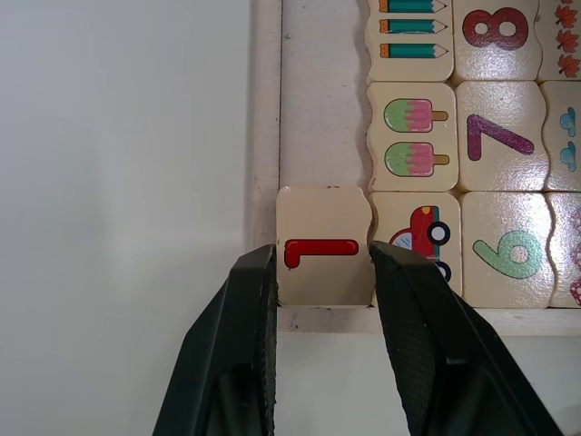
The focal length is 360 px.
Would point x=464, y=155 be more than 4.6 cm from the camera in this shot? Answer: yes
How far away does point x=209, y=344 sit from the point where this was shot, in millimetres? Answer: approximately 63 mm
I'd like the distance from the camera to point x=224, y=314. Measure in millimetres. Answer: approximately 67 mm
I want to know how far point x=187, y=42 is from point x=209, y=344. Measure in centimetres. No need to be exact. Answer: approximately 10 cm
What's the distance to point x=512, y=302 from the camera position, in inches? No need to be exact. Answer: approximately 4 in
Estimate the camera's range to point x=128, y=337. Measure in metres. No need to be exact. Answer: approximately 0.11 m
